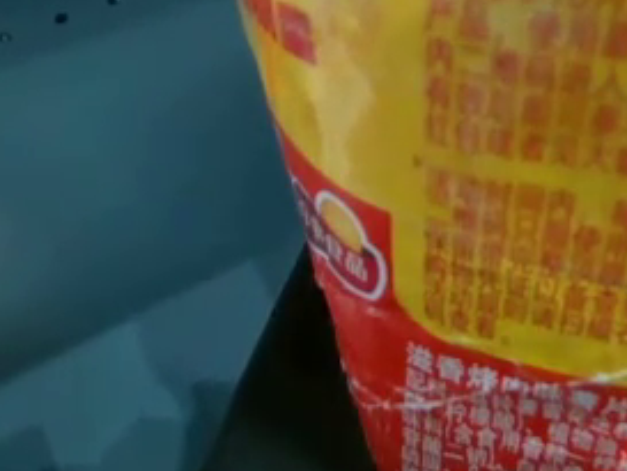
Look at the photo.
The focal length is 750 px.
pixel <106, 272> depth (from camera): 29.1 cm
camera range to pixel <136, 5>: 34.9 cm
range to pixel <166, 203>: 30.9 cm
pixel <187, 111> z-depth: 33.6 cm
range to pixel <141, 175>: 31.7 cm
